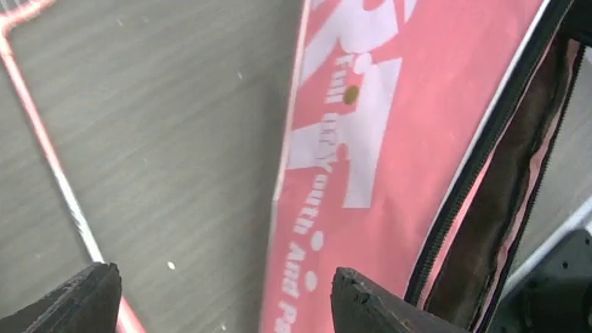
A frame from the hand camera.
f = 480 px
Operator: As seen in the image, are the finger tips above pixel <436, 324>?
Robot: Yes.
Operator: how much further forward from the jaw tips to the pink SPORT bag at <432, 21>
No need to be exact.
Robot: Roughly 14 centimeters.
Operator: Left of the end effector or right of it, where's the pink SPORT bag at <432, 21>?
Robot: It's right for the pink SPORT bag at <432, 21>.
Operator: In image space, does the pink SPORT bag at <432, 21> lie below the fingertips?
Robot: No.
